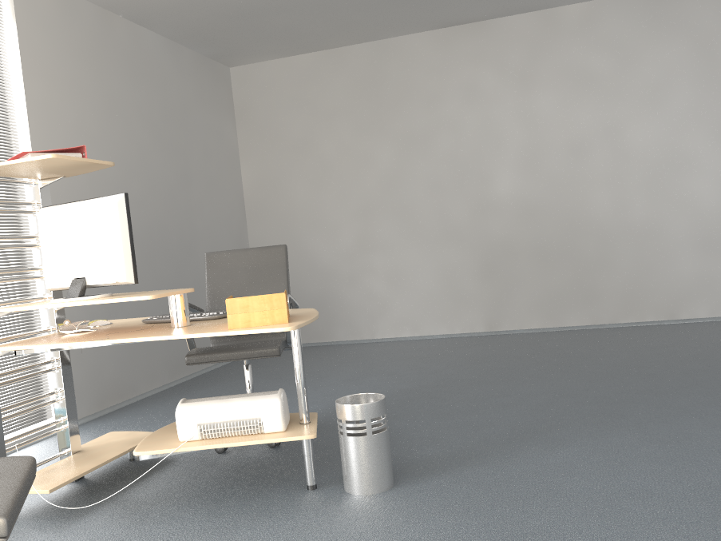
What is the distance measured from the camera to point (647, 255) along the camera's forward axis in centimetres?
647

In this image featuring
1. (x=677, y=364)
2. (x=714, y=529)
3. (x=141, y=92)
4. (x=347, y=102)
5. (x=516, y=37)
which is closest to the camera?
(x=714, y=529)

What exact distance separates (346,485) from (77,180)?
3194mm

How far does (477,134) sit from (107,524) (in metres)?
5.10

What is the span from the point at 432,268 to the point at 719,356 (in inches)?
113

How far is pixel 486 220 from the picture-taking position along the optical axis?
6.84 m

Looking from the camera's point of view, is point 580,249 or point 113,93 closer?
point 113,93

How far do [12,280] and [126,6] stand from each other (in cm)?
307

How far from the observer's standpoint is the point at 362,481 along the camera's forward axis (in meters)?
2.83

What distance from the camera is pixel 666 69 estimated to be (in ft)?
20.8

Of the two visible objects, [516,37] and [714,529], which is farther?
[516,37]

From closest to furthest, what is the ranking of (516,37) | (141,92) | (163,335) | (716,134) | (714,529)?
(714,529) < (163,335) < (141,92) < (716,134) < (516,37)

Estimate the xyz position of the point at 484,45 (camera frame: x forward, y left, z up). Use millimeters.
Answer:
(6746, -1176, 2132)

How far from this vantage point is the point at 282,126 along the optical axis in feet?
24.1

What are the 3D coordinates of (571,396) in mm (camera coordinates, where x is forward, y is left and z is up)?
(4092, -1221, -731)

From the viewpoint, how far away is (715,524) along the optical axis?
224cm

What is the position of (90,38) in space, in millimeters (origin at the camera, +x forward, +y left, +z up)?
(5236, 1989, 1706)

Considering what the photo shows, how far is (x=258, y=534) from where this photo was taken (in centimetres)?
255

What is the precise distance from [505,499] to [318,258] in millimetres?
4903

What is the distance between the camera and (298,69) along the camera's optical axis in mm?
7269

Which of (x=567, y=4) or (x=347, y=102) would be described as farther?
(x=347, y=102)

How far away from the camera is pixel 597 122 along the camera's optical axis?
6.51m

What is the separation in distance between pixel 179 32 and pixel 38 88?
182 cm
